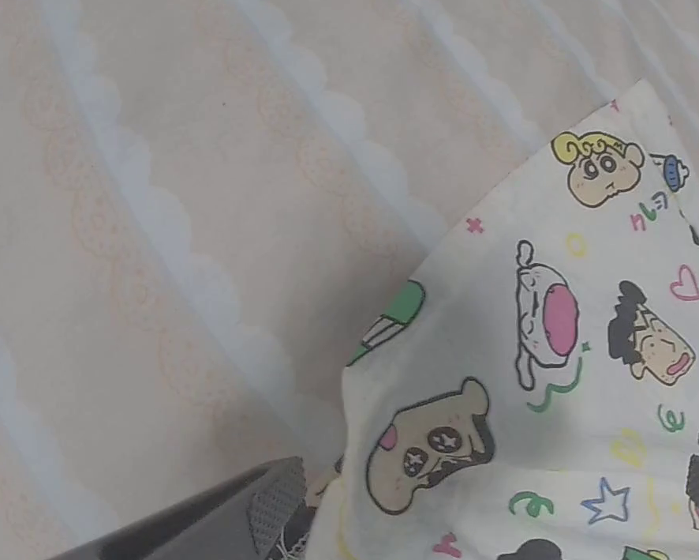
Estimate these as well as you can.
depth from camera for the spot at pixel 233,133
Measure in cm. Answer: The distance between the lens and the spot at pixel 233,133 is 16 centimetres.
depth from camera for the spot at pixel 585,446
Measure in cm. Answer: The distance between the lens and the spot at pixel 585,446 is 14 centimetres.
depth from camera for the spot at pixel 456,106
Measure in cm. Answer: The distance between the lens and the spot at pixel 456,106 is 17 centimetres.
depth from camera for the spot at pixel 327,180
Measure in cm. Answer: The distance between the lens and the spot at pixel 327,180 is 16 centimetres.
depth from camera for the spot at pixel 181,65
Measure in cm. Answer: The distance between the lens and the spot at pixel 181,65 is 16 centimetres.
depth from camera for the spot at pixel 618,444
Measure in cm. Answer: The distance between the lens and the spot at pixel 618,444 is 14 centimetres.
